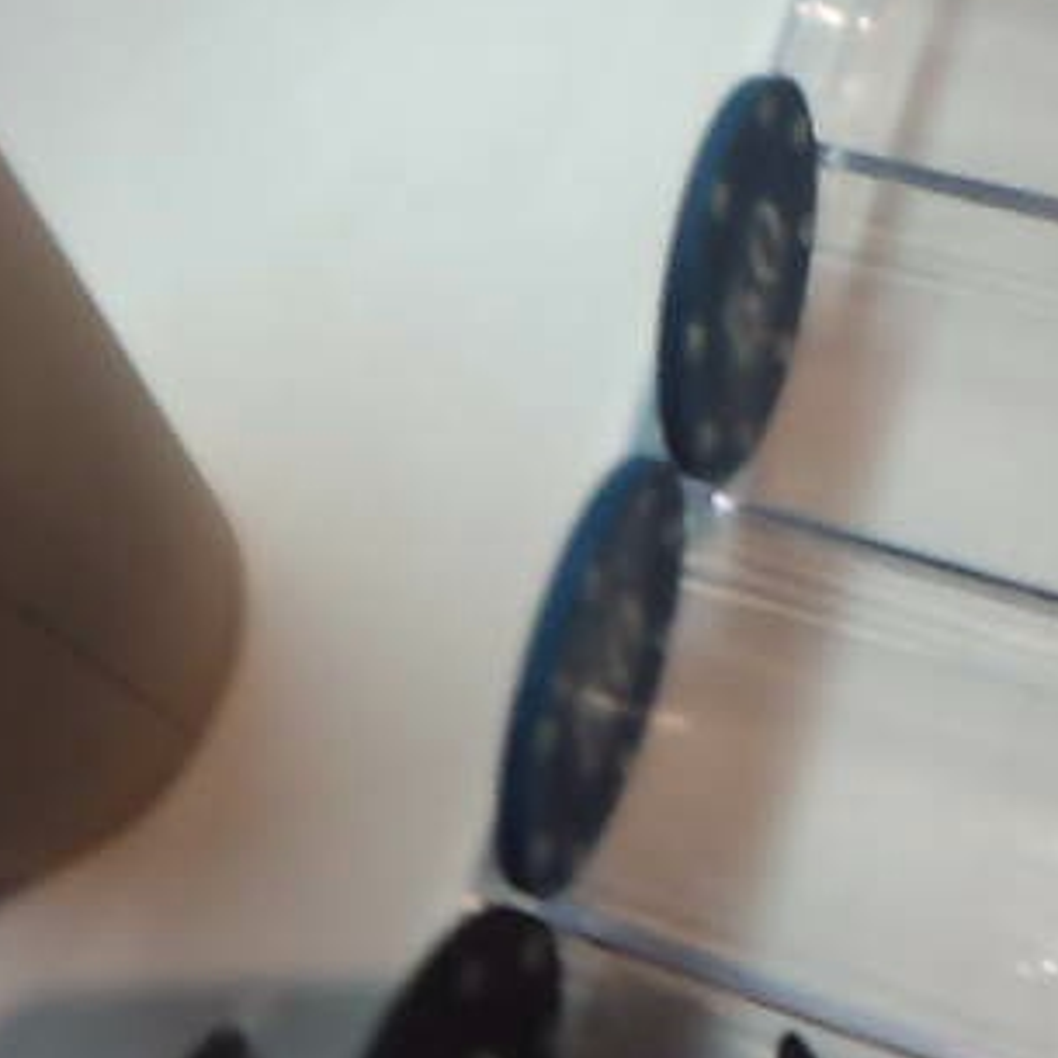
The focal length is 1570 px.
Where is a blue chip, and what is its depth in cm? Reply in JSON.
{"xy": [740, 261], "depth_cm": 14.4}
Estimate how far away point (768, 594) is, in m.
0.16
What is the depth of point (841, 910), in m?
0.15
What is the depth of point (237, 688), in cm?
16.1
